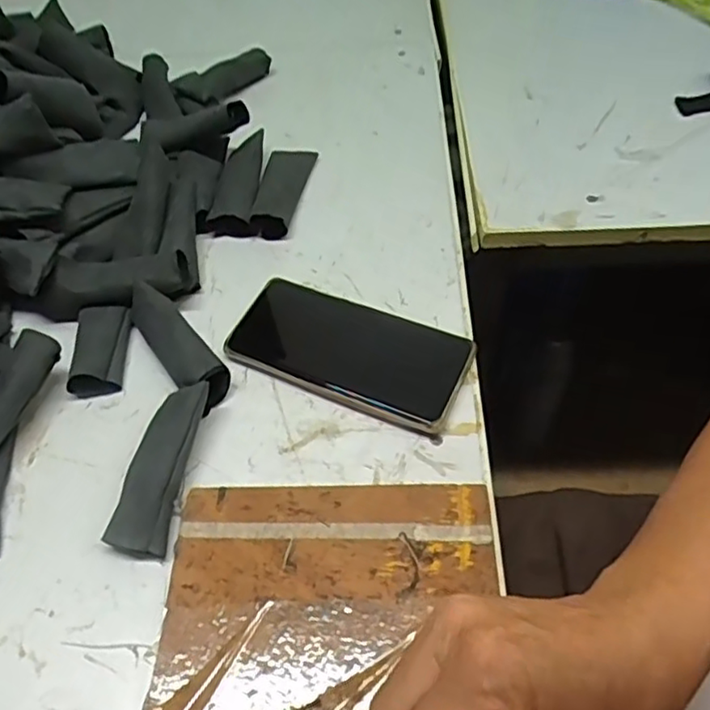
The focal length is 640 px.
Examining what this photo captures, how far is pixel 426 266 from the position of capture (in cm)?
49.0

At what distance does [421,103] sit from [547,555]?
42.9 cm

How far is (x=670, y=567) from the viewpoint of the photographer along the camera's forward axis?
23.7 centimetres

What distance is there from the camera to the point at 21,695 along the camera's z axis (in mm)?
333

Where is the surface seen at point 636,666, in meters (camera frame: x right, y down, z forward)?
(0.089, 0.099, 0.205)

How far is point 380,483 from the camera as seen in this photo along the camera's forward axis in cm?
39.0

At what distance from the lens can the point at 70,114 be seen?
1.732ft

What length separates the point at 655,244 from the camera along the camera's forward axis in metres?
0.509

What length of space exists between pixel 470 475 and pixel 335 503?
84mm

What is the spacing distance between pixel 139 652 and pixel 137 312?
0.225 meters

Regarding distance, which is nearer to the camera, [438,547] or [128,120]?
[438,547]

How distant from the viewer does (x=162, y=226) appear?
496mm

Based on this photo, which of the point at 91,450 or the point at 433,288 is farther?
the point at 433,288

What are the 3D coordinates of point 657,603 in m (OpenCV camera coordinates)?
(0.105, 0.086, 0.224)

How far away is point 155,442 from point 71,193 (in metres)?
0.224

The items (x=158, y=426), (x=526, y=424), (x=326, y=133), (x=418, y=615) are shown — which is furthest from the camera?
(x=526, y=424)

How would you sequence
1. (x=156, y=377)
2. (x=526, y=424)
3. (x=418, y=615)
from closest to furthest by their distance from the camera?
(x=418, y=615), (x=156, y=377), (x=526, y=424)

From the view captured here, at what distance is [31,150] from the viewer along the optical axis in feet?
1.560

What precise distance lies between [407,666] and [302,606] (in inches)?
5.25

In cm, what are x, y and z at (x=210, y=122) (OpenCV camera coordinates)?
(-11.8, -18.9, 52.5)

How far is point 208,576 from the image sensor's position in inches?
13.86

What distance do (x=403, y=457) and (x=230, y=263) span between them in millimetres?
214
